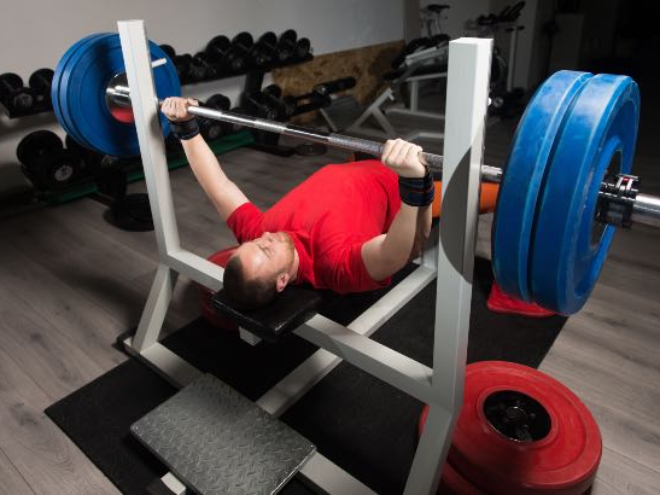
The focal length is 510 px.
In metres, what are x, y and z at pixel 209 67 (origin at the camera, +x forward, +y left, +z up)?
(3.11, 0.73, 1.10)

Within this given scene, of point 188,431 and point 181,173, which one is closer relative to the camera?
point 188,431

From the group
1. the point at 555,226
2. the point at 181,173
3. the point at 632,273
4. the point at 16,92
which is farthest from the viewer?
the point at 181,173

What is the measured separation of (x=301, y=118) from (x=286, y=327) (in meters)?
3.20

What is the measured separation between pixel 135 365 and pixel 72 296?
54 centimetres

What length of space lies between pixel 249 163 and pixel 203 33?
36.1 inches

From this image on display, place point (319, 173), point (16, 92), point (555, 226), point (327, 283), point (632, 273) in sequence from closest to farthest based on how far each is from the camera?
1. point (555, 226)
2. point (327, 283)
3. point (319, 173)
4. point (632, 273)
5. point (16, 92)

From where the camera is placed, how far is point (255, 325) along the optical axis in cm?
105

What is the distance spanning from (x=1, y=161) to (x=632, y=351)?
118 inches

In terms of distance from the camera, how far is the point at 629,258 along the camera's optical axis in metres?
2.09

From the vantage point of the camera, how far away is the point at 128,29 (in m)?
1.23

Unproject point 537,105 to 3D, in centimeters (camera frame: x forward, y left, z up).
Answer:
(70, -28, 19)

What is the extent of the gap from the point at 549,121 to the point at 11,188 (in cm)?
290

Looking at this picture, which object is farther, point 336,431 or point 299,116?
point 299,116

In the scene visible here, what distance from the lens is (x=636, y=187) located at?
76 centimetres

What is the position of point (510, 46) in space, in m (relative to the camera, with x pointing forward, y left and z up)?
(4.52, -1.58, 1.76)

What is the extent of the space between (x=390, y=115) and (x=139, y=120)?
3.23 meters

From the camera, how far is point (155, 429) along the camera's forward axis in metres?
1.25

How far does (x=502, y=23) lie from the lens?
4555 millimetres

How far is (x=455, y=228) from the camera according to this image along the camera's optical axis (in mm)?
881

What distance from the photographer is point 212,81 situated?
3410mm

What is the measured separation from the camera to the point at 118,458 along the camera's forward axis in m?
1.27

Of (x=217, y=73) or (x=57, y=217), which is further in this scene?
(x=217, y=73)
